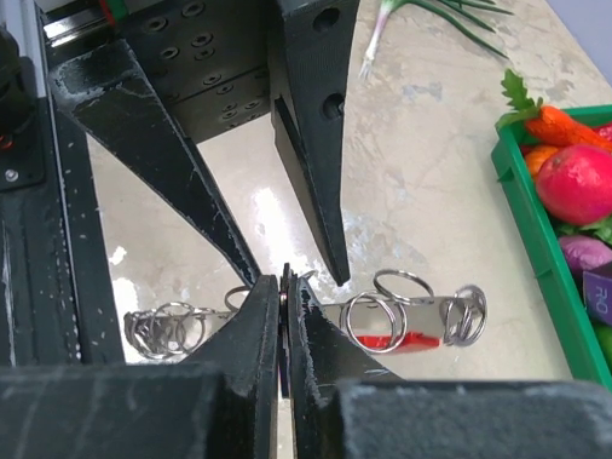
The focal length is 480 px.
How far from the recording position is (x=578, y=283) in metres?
0.480

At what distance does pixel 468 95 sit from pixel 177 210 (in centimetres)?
58.5

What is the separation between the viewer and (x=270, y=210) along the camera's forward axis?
1.814 feet

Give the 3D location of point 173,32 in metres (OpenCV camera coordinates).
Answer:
(-0.034, -0.050, 0.119)

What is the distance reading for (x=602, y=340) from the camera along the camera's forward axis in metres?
0.455

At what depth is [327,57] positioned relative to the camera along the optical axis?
133 millimetres

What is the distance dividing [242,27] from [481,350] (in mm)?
458

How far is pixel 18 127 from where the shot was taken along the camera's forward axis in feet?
1.815

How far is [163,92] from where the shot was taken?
14.7 cm

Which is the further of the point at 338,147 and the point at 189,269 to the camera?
the point at 189,269

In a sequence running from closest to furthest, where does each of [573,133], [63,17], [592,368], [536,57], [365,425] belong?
[365,425]
[63,17]
[592,368]
[573,133]
[536,57]

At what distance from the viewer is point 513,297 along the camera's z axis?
529 mm

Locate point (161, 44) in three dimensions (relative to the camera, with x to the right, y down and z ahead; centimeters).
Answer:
(-3.8, -4.8, 12.2)

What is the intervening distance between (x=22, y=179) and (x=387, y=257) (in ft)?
1.405

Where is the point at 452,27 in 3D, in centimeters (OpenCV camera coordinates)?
(21.5, -29.6, 69.9)

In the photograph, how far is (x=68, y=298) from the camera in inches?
19.26

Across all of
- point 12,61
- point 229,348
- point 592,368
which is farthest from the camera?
point 12,61

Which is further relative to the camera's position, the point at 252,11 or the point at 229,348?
the point at 252,11

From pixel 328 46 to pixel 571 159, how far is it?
1.401ft

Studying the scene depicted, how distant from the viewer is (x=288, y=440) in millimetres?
452

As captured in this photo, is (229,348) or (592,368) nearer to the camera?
(229,348)

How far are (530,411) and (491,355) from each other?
514 mm

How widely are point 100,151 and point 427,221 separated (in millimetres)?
401
